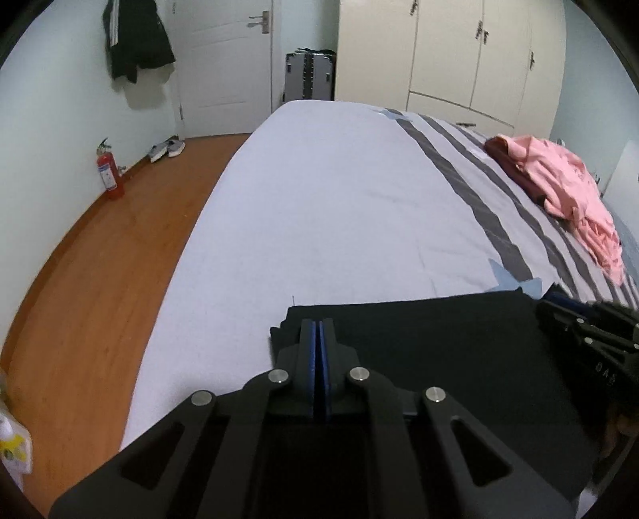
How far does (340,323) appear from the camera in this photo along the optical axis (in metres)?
0.145

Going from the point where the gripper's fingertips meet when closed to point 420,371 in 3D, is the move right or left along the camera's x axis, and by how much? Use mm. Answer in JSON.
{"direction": "right", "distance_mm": 62}

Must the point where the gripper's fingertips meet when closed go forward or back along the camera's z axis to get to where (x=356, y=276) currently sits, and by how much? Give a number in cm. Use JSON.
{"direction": "forward", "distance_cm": 4.2}

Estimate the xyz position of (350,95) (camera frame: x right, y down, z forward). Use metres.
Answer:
(0.190, -0.847, 1.031)

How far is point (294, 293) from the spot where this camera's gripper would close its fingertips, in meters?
0.035

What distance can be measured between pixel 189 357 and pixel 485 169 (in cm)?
50.0

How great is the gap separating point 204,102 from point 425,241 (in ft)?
6.447

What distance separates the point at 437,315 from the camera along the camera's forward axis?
0.489ft

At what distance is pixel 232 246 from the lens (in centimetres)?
18.9

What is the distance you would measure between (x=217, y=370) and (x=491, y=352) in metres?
0.174

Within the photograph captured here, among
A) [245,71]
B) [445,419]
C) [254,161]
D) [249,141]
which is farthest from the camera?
[245,71]

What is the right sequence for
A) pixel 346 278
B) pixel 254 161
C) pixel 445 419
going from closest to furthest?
pixel 445 419, pixel 346 278, pixel 254 161

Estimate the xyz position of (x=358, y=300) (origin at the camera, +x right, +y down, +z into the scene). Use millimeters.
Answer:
(30, 24, 158)

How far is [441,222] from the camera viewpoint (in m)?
0.222

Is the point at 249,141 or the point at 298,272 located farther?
the point at 249,141

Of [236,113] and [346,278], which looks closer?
[346,278]

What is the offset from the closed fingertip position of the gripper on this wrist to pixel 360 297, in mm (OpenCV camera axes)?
(32, -12, 30)

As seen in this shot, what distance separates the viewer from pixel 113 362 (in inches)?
20.81

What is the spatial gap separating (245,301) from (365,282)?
8.2cm

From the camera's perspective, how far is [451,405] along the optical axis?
58mm

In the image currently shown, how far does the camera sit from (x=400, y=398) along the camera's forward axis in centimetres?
6.7

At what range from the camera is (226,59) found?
122.3 centimetres

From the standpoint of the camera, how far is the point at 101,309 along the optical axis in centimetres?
63.5

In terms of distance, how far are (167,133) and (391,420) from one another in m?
2.134

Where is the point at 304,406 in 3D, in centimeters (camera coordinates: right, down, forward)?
(-0.2, 4.3, 6.6)

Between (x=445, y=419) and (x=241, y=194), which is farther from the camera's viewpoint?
(x=241, y=194)

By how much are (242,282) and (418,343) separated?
122 millimetres
